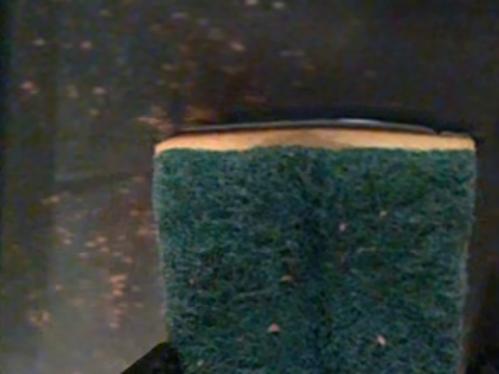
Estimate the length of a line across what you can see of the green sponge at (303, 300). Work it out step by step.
Actual span ≈ 4.6 cm
Edge pixels: (166, 300), (462, 300)
Span in the image = 462 − 166 = 296 px
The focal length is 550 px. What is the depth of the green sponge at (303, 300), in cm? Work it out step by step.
Distance from the camera = focal length × actual span / span in the image = 550 × 4.6 / 296 = 8.5 cm
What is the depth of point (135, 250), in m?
0.119
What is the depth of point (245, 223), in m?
0.083
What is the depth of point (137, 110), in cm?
11.8
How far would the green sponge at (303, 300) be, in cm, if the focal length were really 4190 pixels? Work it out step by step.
Distance from the camera = focal length × actual span / span in the image = 4190 × 4.6 / 296 = 65.1 cm
